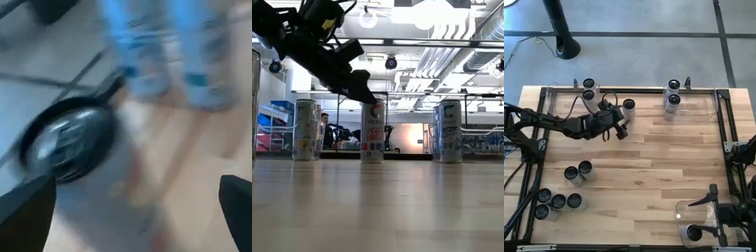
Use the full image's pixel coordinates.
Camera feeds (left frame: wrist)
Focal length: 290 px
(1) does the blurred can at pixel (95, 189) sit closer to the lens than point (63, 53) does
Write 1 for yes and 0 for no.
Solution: 1
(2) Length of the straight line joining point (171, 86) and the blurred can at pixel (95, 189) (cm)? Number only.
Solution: 25.0
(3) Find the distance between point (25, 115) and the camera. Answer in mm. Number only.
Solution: 2135
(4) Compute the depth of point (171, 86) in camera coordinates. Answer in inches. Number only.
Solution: 13.5
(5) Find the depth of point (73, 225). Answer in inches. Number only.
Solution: 5.2
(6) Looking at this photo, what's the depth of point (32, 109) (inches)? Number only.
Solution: 85.0
